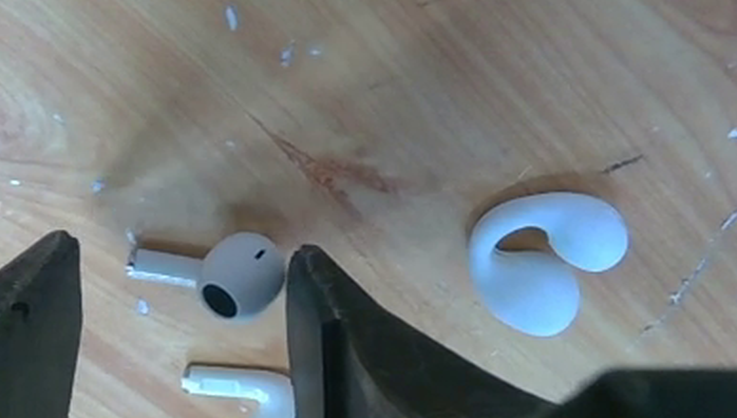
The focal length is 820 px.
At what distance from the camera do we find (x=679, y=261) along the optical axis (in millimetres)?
164

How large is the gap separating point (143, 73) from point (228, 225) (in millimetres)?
37

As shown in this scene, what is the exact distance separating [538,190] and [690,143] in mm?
25

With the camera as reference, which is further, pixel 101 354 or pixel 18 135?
pixel 101 354

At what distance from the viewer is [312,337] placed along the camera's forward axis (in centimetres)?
10.8

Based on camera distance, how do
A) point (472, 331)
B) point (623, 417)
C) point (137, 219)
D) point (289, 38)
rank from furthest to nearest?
1. point (472, 331)
2. point (137, 219)
3. point (289, 38)
4. point (623, 417)

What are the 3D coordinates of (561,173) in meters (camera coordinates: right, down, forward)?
(0.032, -0.006, 0.148)

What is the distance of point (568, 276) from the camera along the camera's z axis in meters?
0.153

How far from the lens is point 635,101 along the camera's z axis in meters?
0.138

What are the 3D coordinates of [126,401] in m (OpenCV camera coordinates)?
(-0.059, 0.047, 0.196)

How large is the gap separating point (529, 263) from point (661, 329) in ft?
0.133

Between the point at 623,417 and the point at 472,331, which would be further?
the point at 472,331

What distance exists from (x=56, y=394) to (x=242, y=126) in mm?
53

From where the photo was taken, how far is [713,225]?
0.157m

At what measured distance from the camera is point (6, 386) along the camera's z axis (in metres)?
0.092

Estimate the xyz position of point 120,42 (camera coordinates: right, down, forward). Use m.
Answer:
(-0.040, -0.027, 0.126)

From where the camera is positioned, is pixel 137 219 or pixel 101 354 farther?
pixel 101 354

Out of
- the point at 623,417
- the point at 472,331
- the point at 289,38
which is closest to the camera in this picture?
the point at 623,417

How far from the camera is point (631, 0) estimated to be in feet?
0.410

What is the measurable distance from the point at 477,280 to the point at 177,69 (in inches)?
2.60

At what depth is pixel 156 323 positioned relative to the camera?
0.576 ft

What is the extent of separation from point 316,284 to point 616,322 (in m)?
0.082

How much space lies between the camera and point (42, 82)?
13.0 cm
